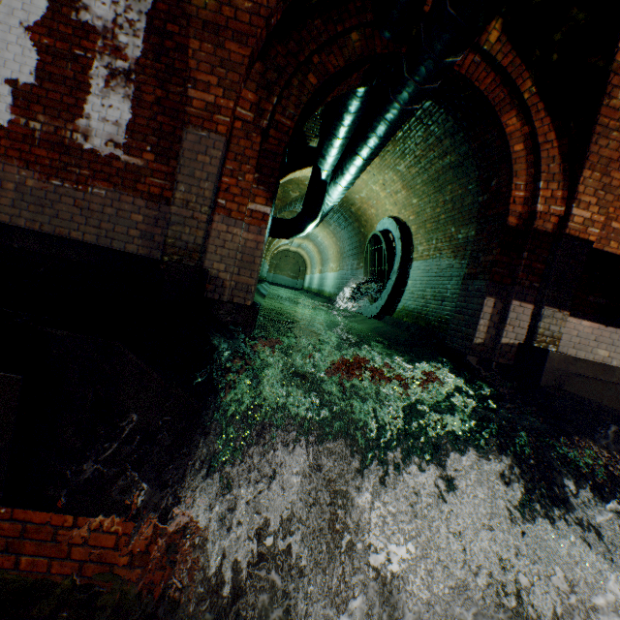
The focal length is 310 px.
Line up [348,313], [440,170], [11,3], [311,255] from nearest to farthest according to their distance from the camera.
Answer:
[11,3]
[440,170]
[348,313]
[311,255]

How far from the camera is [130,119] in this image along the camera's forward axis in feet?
11.9

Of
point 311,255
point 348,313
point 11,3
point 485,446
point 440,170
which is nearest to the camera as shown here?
point 485,446

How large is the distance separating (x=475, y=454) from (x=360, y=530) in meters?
1.35

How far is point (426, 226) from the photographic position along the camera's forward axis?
805 cm

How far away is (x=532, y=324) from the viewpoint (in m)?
4.38

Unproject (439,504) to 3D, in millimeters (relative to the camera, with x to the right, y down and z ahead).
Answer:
(922, 1384, 2209)

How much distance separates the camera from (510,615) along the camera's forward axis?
235cm

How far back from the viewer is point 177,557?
6.16 feet

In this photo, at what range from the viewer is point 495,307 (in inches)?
175

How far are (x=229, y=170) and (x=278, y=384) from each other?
2645 mm

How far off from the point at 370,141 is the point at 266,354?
464 centimetres

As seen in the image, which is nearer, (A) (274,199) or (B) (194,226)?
(B) (194,226)

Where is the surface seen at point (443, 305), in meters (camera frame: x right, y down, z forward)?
(2.88, -0.09, 6.70)

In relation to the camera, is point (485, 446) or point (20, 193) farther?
point (20, 193)

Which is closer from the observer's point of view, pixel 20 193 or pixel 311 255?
pixel 20 193

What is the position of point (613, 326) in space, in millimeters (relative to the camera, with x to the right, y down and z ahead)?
(4550, 254, 4645)

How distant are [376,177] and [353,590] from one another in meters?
9.49

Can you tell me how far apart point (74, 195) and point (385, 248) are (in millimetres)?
7696

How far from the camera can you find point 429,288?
7438 mm

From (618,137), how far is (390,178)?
17.8 feet

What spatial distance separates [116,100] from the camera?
3592 mm

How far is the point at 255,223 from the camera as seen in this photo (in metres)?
3.96
